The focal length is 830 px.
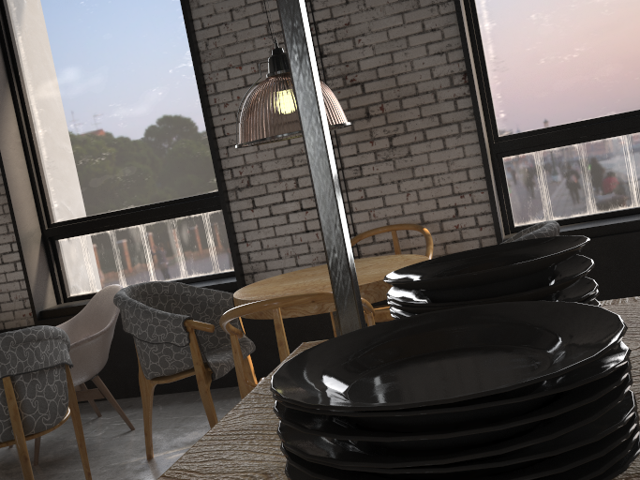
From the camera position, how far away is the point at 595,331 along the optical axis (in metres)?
0.71

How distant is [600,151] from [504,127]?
0.56 metres

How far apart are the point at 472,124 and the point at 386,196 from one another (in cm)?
66

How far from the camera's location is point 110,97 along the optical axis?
5746mm

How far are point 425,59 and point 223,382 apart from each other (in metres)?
2.43

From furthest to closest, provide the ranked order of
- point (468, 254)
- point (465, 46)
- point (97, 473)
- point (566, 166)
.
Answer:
point (566, 166), point (465, 46), point (97, 473), point (468, 254)

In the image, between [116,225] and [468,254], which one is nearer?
[468,254]

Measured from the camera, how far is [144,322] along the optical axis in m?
3.88

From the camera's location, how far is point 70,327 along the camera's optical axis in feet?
17.2

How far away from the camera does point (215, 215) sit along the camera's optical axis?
567 centimetres

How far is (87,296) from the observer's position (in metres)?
5.97

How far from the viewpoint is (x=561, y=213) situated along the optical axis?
16.7 ft

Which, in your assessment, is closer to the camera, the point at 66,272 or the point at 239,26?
the point at 239,26

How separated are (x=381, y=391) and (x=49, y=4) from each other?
570 cm

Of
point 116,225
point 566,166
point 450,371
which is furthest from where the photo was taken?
point 116,225

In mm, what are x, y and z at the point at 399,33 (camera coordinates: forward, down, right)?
(4893, -1211, 464)

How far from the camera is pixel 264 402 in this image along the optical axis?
1.12 metres

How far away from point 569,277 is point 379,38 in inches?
161

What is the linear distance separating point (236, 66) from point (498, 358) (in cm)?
462

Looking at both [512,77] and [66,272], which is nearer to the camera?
[512,77]

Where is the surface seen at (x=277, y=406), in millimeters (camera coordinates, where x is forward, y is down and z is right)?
(734, 147, -37)

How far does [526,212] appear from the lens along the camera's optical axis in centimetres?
515

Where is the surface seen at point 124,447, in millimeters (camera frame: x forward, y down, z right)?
(4554, 1149, -1084)
